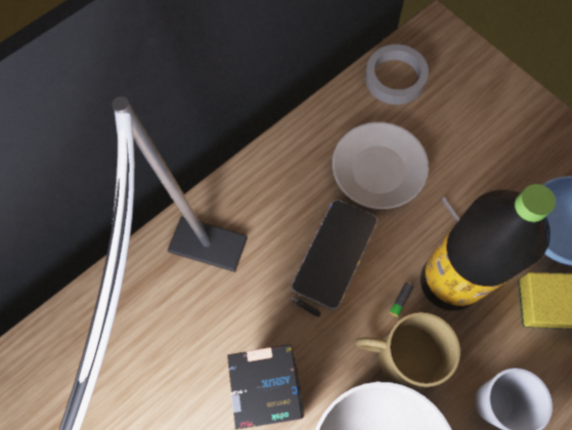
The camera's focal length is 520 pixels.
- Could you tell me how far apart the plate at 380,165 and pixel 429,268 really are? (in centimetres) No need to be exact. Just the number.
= 20
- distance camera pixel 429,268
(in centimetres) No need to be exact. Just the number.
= 69
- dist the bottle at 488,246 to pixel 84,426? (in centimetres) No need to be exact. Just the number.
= 57
